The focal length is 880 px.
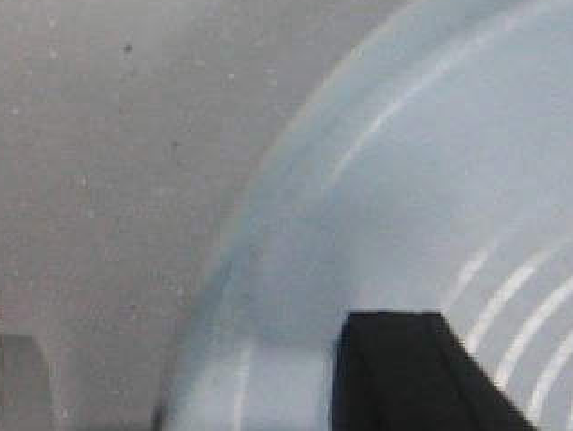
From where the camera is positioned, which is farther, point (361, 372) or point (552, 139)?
point (552, 139)

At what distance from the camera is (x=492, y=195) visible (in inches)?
6.00

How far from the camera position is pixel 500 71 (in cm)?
14.9

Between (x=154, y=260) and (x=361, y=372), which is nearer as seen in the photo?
(x=361, y=372)

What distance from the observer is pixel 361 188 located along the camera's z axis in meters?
0.149

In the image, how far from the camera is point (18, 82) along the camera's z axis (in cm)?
14.1

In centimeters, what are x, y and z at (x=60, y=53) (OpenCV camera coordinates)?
(-3.7, -2.7, 14.1)

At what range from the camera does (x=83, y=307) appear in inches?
5.89

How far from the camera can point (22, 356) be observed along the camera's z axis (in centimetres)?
15.0

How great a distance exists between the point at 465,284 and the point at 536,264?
0.012 meters

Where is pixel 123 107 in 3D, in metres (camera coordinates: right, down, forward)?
(-0.027, -0.018, 0.144)

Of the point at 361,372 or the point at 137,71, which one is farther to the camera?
the point at 137,71

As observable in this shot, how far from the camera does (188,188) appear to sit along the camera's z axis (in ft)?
0.486

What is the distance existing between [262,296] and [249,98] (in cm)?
3.3

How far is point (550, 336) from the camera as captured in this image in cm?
15.8

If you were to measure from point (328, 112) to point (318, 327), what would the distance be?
0.119 ft

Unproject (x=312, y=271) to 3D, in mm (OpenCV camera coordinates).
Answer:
(4, 9, 151)

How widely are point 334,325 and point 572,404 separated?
1.69 inches

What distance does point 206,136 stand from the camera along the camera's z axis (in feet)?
0.482
